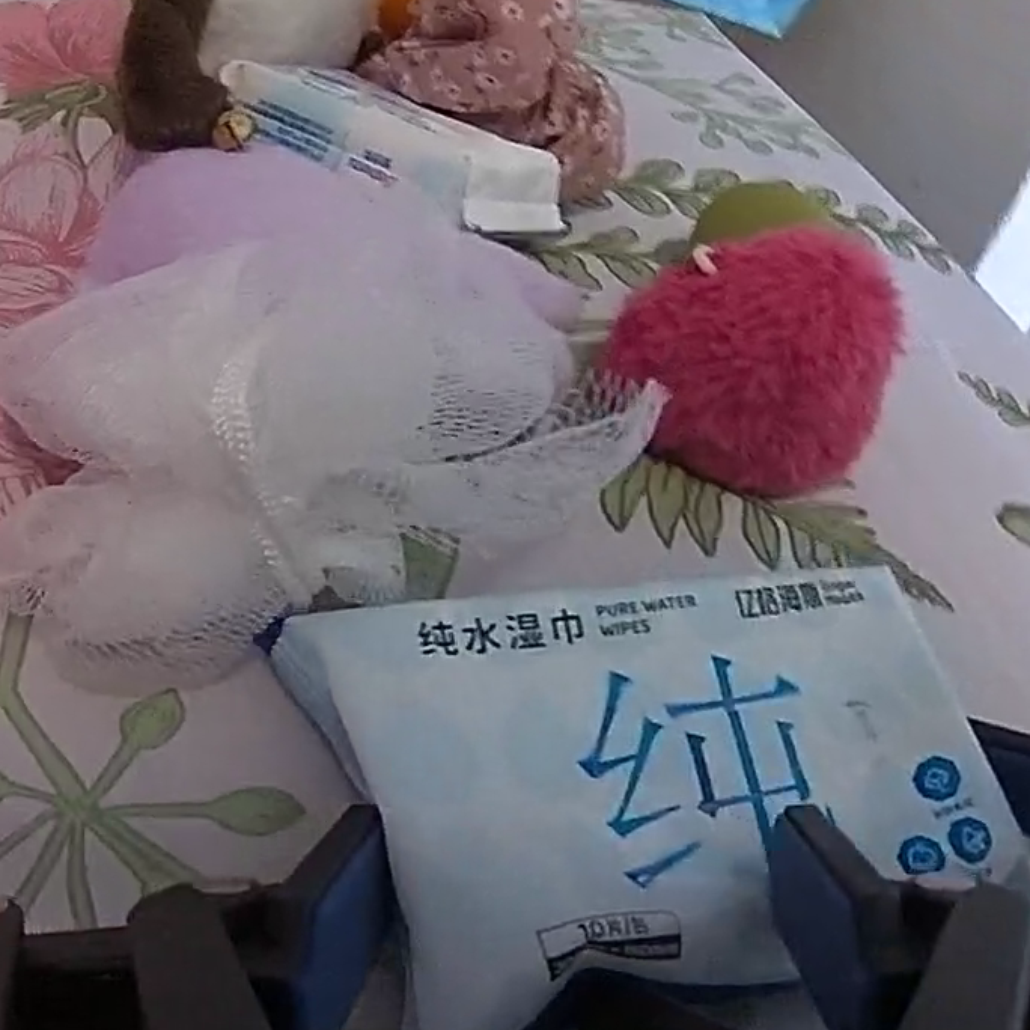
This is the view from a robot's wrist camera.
> Tapping the red fuzzy ball on its left edge sends it which way, away from the centre or toward the centre of the image?
Away from the centre.
> Suppose I mirror this picture across its vertical axis. Would the red fuzzy ball then appear on the right or left?
Left.
